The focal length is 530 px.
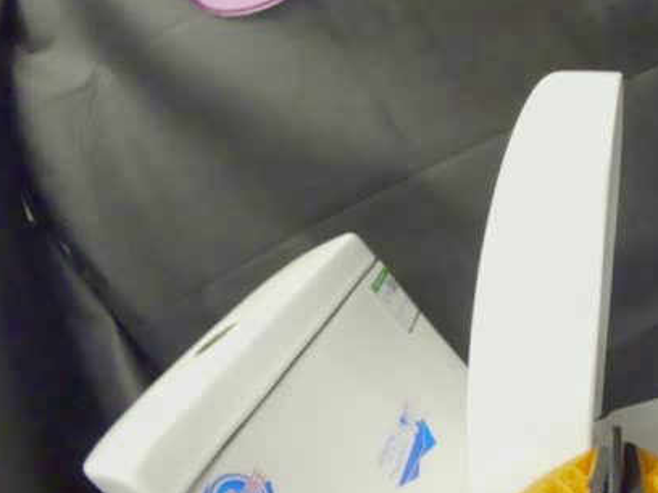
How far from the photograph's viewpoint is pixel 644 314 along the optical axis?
0.616 m

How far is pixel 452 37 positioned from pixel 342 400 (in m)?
0.477

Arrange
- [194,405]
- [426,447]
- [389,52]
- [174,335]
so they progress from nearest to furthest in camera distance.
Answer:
1. [194,405]
2. [426,447]
3. [389,52]
4. [174,335]

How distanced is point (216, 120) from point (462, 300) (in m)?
0.429

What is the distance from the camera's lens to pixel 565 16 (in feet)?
1.775

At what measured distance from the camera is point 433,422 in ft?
1.407

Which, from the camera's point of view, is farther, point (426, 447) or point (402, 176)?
point (402, 176)

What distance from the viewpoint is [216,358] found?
343 millimetres

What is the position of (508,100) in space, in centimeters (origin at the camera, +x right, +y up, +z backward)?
(20.5, 20.4, -59.3)

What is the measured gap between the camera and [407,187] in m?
0.653

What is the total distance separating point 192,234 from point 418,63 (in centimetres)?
39.2

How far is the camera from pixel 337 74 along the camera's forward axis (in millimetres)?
635

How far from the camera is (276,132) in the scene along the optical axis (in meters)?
0.675

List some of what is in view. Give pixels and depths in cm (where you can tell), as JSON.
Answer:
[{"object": "tank", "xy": [279, 406], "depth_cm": 33.9}, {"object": "toilet lid", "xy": [541, 276]}]

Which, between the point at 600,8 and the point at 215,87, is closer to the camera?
the point at 600,8

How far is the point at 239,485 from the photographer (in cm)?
28.9

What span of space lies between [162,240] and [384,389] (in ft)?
1.506

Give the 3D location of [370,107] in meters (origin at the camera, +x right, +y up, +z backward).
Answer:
(0.041, 0.192, -0.638)
